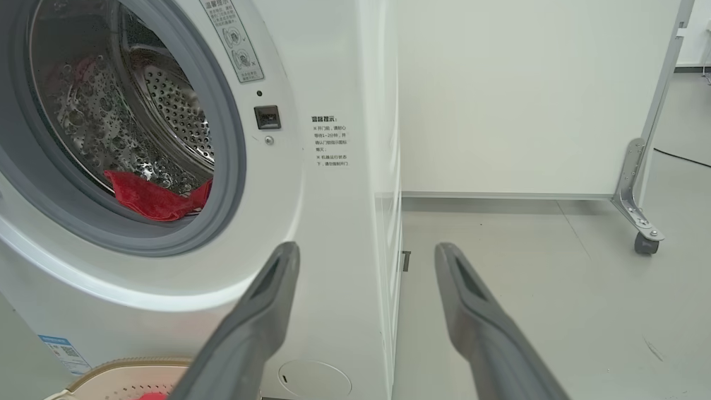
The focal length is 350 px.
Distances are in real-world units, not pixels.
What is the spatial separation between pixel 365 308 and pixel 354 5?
0.29m

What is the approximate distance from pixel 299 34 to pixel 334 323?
0.30m

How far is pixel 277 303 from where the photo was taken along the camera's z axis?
0.08 m

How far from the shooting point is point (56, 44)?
1.458 ft

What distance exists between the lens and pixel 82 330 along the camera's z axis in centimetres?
48.2

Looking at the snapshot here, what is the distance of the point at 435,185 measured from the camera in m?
0.95

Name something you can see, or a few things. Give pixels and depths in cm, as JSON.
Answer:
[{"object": "castor", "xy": [644, 244], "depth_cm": 76.4}]

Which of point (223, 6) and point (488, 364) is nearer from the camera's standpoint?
point (488, 364)

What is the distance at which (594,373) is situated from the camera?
53.8 cm

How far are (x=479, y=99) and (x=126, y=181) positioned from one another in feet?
2.35

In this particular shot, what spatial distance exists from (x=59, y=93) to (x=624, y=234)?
1.16 metres

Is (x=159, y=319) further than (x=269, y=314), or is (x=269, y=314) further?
(x=159, y=319)

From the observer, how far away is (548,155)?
0.86m

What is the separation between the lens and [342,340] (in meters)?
0.42

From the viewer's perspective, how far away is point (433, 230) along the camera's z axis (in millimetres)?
926

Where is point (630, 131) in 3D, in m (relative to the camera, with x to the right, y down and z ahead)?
(0.628, -0.156, 0.796)

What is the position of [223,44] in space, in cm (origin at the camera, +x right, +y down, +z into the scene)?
(-10.5, -12.4, 28.1)

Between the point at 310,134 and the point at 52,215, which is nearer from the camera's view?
the point at 310,134
